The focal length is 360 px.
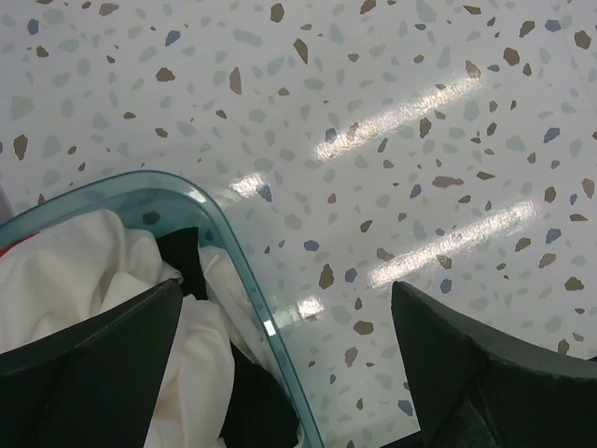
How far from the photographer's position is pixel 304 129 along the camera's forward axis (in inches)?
14.66

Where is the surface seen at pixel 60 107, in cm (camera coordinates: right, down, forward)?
(-25.7, -12.5, 37.7)

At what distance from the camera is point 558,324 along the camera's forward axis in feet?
1.240

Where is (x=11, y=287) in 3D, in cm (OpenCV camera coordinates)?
(-20.5, 4.2, 25.2)

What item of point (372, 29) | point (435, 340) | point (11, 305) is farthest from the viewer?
point (372, 29)

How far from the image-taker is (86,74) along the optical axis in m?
0.374

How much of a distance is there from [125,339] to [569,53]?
45.7 cm

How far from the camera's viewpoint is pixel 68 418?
7.6 centimetres

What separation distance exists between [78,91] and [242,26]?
184mm

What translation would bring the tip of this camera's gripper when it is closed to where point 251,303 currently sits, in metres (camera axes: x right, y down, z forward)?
(-0.040, 0.045, 0.183)

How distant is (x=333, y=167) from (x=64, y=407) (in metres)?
0.325

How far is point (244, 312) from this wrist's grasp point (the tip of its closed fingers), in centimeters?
20.3

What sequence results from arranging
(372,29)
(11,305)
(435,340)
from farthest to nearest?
(372,29)
(11,305)
(435,340)

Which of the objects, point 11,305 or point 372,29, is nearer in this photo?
point 11,305

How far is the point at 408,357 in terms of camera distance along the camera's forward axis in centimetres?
12.5

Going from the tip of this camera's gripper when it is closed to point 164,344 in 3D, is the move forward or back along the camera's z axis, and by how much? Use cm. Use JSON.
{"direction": "back", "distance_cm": 1.9}

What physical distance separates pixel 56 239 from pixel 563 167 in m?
0.473

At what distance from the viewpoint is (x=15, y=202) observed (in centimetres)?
38.6

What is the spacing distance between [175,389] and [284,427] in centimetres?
12.7

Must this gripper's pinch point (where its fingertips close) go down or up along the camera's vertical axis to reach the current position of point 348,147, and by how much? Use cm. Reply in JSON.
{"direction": "up", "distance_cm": 10.6}

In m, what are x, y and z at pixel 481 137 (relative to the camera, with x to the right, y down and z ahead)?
(0.181, -0.091, 0.368)

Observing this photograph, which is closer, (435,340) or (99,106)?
(435,340)

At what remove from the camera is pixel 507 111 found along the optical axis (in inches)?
14.39

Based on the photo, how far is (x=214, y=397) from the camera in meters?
0.249

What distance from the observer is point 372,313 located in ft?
1.257

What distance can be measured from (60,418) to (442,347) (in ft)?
0.293

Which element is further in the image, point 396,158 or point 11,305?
point 396,158
